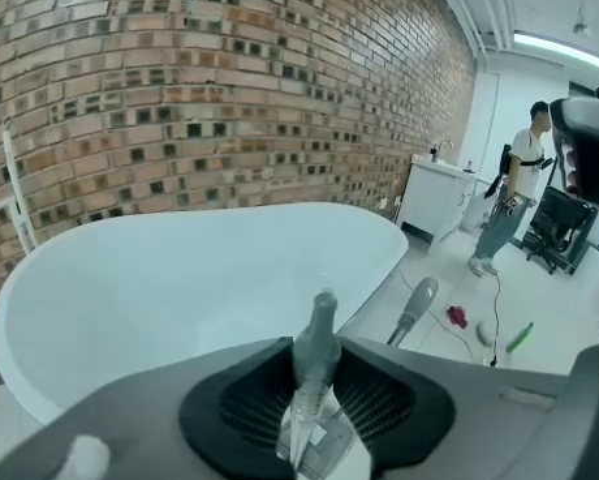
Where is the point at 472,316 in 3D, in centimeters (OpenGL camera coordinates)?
(115.5, -51.3, -100.3)

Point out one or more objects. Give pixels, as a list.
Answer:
- broom [323,333]

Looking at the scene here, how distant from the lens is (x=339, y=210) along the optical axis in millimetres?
1021

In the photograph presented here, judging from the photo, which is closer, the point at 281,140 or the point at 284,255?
the point at 281,140

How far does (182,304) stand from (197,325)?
11.2 cm

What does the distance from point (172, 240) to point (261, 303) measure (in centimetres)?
47.6

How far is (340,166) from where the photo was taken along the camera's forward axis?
42.16 inches

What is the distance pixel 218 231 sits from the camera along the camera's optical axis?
75.0cm

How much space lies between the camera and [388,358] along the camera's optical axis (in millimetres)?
78

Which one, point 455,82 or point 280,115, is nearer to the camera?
point 280,115

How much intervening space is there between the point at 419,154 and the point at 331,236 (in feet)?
4.50

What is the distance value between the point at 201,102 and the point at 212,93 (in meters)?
0.05

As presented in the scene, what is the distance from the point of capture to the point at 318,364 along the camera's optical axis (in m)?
0.09

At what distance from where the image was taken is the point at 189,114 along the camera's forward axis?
548 mm

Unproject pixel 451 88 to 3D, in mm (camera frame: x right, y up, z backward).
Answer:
(1575, 1626, -1441)

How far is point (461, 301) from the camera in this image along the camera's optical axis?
1.12m

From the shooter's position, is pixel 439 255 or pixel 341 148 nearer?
pixel 341 148

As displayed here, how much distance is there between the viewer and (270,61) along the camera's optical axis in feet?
1.95
